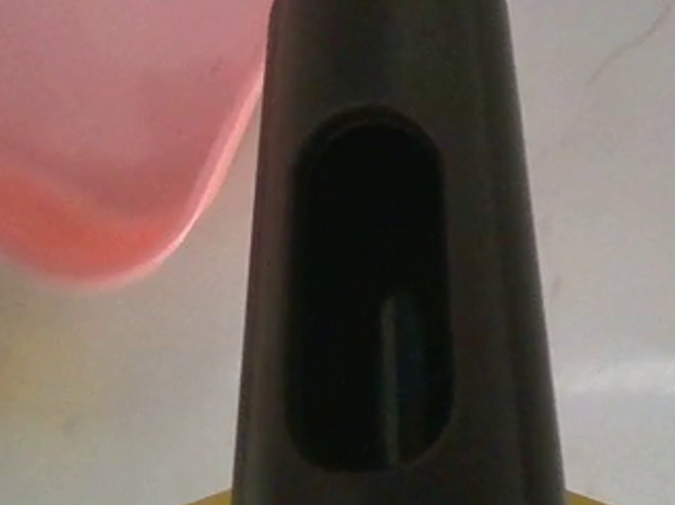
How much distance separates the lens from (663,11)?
0.170m

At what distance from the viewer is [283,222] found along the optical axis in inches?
2.49

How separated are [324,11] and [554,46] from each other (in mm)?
123

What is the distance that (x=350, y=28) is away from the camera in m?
0.069

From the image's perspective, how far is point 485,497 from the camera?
0.174 ft

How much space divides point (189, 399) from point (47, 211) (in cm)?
6.7

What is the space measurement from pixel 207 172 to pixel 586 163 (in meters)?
0.097

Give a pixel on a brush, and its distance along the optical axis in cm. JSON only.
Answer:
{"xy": [381, 253], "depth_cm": 6.3}

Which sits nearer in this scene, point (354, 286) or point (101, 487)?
point (354, 286)

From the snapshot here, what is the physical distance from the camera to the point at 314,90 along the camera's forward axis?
2.64 inches

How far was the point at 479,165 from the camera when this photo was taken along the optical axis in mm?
63

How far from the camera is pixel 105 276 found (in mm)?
224

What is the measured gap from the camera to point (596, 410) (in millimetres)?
205

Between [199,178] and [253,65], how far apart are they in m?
0.034

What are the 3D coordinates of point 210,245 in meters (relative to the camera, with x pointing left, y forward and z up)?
(0.034, 0.226, 0.002)

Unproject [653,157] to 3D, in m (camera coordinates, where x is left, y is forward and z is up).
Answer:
(-0.072, 0.181, 0.022)

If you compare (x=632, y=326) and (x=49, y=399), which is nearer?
(x=632, y=326)

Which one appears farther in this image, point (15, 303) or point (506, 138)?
point (15, 303)
